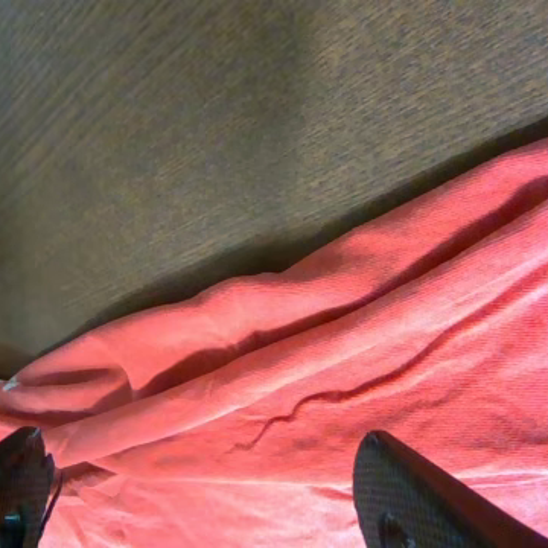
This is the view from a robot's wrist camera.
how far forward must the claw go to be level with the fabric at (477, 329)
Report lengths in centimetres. Approx. 5.8 centimeters.
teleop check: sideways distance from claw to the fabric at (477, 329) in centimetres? 8.4 centimeters to the right.
